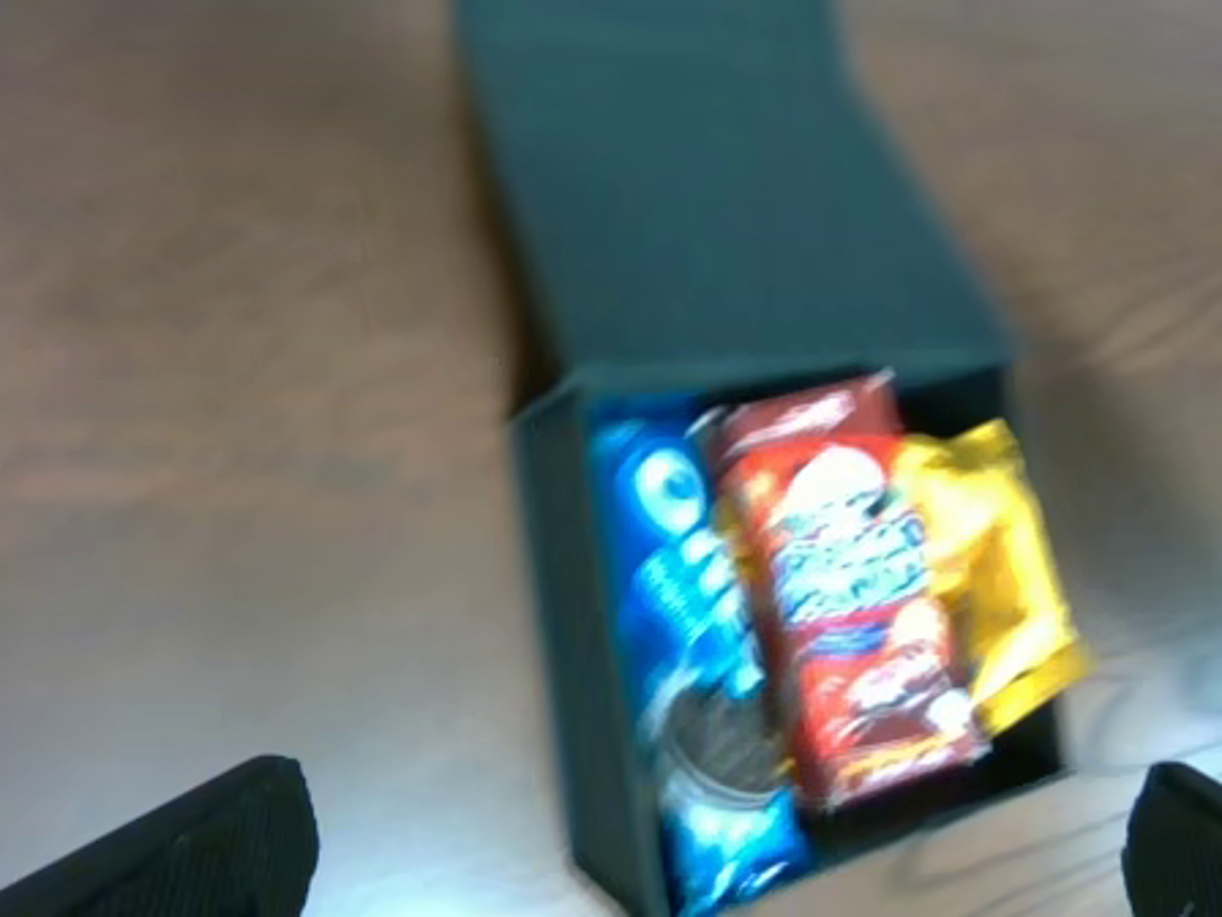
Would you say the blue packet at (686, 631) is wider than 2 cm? Yes.
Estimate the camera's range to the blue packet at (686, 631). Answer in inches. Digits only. 11.7
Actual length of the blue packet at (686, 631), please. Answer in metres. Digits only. 0.164
